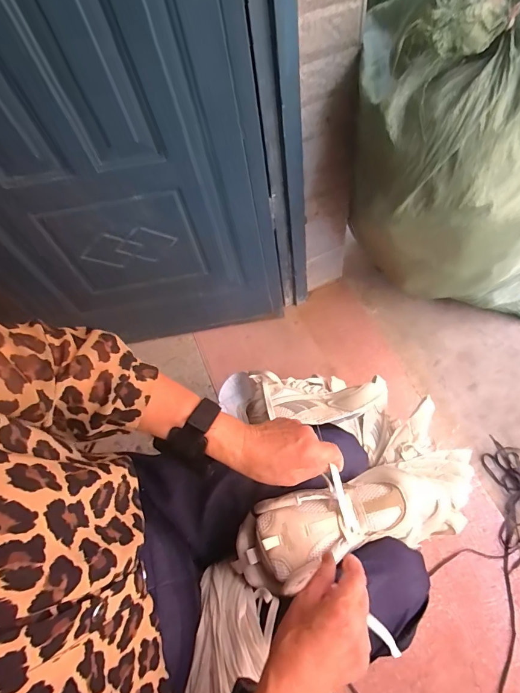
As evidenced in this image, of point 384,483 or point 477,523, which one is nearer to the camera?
point 384,483

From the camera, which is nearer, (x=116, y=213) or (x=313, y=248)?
(x=116, y=213)

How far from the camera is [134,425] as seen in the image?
13.84 inches

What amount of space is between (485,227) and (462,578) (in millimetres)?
707

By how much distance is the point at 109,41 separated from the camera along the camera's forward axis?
2.747 feet

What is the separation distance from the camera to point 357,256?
1.257 m

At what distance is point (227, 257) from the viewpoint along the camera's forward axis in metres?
0.896

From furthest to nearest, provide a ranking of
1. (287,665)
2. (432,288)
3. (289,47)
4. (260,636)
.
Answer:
(432,288) → (289,47) → (260,636) → (287,665)

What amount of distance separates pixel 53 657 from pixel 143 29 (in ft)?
3.168

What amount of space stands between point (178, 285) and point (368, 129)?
537mm

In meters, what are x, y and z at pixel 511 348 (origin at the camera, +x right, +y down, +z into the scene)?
(0.717, 0.016, 1.009)

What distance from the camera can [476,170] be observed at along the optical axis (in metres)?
0.618

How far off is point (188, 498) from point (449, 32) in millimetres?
695

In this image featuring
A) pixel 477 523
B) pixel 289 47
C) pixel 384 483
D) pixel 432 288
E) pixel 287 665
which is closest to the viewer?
pixel 287 665

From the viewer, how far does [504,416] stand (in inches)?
35.26

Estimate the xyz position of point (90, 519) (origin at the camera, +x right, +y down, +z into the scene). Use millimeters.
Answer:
(-118, 125, 263)

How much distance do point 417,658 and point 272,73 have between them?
3.553ft

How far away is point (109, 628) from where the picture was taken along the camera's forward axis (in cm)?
23.9

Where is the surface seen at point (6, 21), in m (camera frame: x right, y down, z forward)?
(-0.352, -0.450, 0.622)

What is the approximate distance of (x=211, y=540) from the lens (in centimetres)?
44.1

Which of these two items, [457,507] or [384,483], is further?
[457,507]

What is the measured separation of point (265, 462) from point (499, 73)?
2.062 ft

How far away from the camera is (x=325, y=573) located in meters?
0.328
